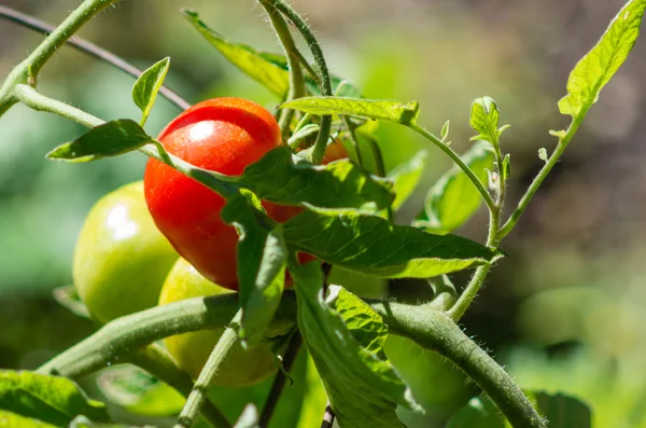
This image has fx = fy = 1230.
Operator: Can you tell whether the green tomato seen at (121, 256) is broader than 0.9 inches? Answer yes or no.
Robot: Yes
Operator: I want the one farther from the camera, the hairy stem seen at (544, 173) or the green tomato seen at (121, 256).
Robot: The green tomato
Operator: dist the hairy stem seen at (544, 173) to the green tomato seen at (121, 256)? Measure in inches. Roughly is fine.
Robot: About 7 inches
